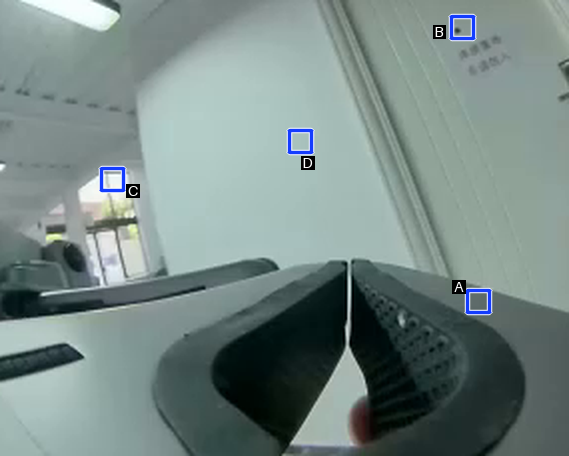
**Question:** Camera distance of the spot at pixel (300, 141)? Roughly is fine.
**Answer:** The spot at pixel (300, 141) sits about 125 cm away.

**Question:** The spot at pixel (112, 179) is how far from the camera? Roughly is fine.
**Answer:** It's roughly 305 cm from the lens.

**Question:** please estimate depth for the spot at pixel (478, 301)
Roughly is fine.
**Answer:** I'd say 7 cm.

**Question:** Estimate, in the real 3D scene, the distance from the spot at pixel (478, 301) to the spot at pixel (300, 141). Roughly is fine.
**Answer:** I'd say 124 cm.

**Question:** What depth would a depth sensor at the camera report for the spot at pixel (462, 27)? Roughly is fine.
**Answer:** Somewhere near 85 cm.

